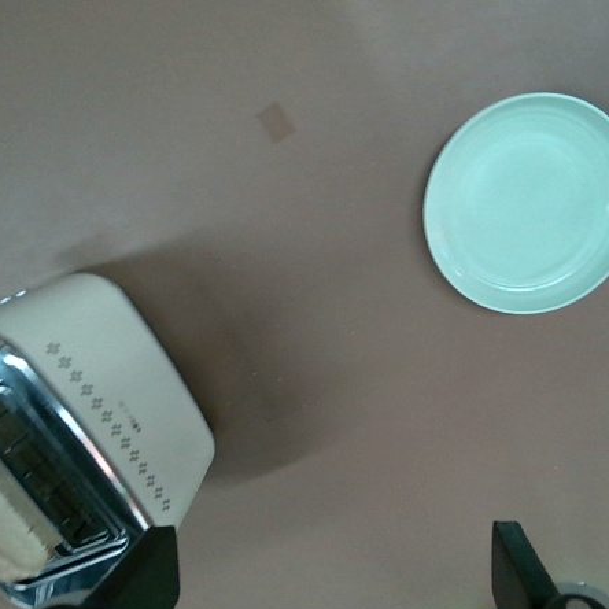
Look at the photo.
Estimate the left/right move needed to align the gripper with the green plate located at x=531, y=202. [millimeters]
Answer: Best guess: 160 mm to the right.
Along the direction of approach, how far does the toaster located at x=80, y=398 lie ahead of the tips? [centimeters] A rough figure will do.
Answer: 24 cm from the fingertips.
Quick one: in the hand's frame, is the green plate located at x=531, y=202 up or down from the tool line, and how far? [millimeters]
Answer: It's 157 mm up.
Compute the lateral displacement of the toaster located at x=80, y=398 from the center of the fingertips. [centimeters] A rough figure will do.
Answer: Roughly 21 cm to the left.
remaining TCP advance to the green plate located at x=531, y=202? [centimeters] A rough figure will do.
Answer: 35 cm in the pointing direction.
